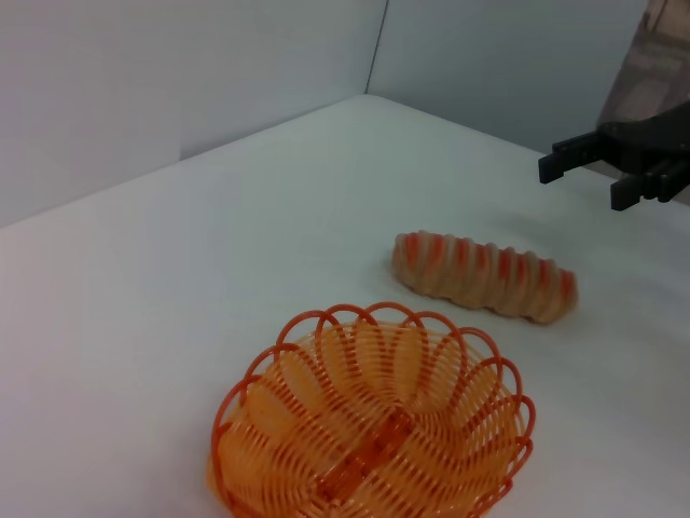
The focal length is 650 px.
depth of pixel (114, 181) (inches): 21.1
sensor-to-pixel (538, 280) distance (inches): 18.6
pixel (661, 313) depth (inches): 21.3
